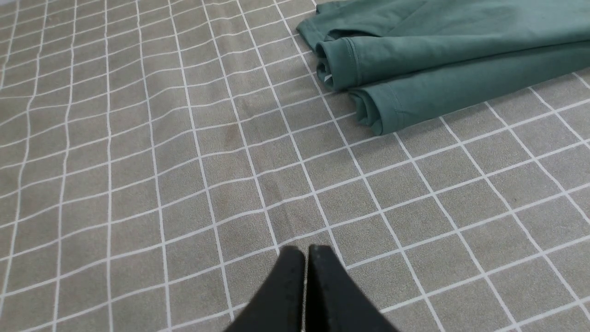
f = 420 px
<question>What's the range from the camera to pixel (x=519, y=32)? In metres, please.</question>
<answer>0.390</answer>
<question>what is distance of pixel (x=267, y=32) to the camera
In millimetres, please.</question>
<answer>533</answer>
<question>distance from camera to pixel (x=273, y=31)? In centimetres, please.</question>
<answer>53.2</answer>
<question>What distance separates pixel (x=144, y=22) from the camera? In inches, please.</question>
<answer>23.1</answer>
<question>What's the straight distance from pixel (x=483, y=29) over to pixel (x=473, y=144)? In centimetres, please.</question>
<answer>12.9</answer>
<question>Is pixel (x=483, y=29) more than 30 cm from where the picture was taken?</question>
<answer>Yes.</answer>
